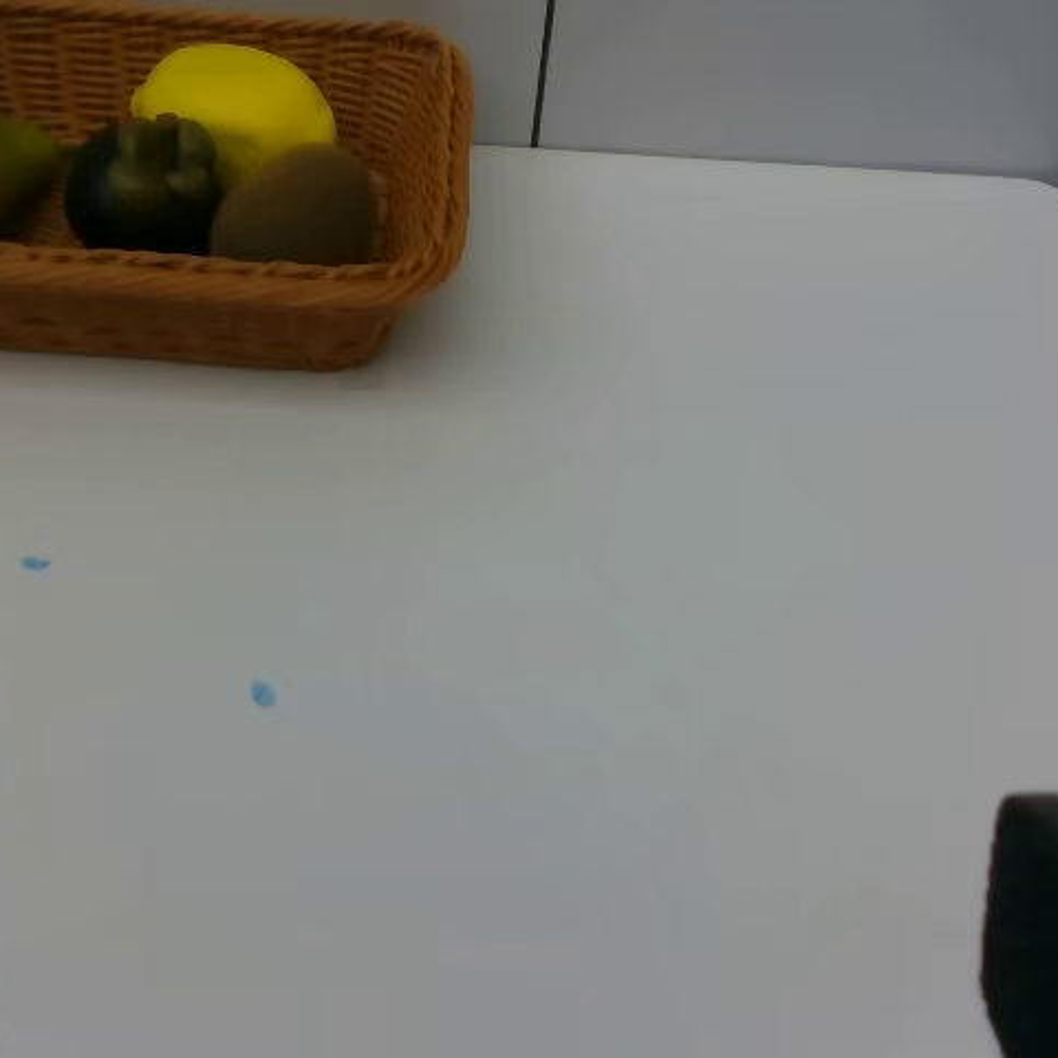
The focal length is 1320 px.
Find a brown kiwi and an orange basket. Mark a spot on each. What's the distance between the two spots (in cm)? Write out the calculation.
Brown kiwi: at (309, 208), depth: about 55.7 cm
Orange basket: at (65, 65), depth: about 64.7 cm
Gap across the image: about 15.5 cm
Depth gap = 64.7 - 55.7 = 9.0 cm
Straight-line distance = sqrt(gap across the image^2 + depth gap^2) = sqrt(15.5^2 + 9.0^2) = 17.9 cm
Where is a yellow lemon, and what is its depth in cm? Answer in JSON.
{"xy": [258, 109], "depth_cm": 59.6}
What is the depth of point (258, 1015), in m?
0.393
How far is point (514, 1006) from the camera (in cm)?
39.8
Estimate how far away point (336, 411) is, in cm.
57.6
